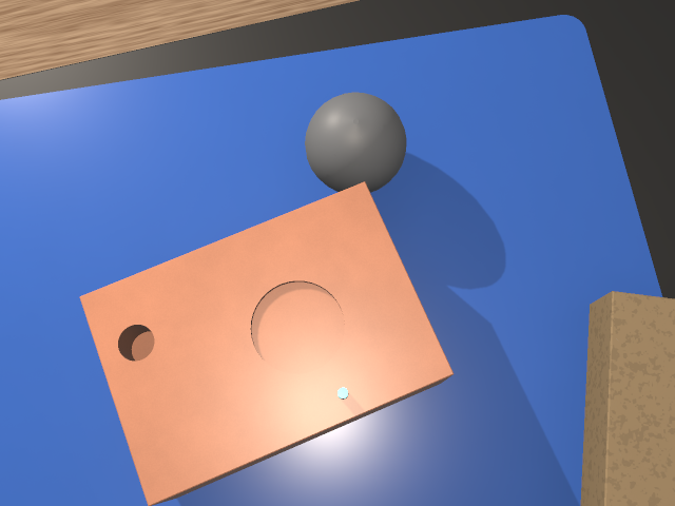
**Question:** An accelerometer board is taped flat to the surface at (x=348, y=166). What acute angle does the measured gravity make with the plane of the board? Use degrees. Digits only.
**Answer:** 41

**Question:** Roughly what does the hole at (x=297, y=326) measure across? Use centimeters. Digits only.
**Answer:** 5

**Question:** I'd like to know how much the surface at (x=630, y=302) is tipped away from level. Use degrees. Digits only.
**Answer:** 0

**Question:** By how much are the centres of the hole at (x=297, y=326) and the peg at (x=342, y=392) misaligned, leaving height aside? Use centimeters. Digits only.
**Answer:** 5

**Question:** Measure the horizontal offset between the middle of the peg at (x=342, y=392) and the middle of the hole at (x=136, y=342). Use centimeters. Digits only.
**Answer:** 12

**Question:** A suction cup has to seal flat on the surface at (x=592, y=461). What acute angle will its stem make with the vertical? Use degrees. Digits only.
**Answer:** 90

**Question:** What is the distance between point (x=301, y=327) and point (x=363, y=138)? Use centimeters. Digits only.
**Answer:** 12

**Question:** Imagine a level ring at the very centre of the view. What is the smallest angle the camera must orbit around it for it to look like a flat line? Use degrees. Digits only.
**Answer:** 75

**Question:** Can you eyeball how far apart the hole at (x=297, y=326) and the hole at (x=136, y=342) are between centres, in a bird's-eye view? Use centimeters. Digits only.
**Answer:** 9

